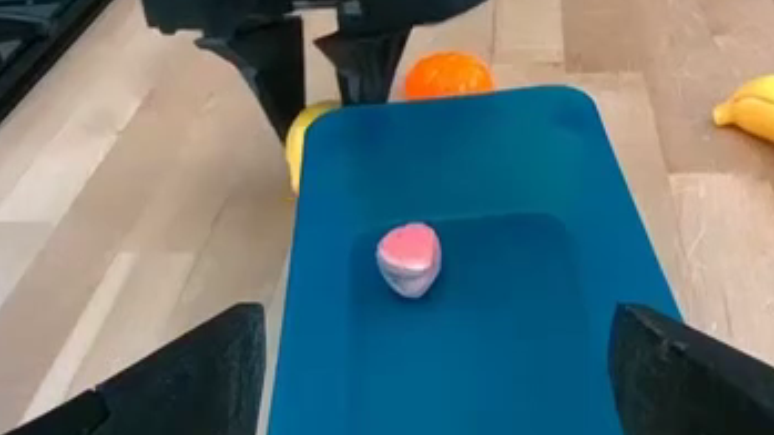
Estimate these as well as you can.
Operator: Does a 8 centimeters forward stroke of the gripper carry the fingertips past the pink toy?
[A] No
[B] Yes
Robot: [A]
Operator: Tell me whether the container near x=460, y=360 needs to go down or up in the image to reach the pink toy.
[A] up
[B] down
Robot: [A]
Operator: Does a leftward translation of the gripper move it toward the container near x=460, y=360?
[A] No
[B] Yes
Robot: [A]
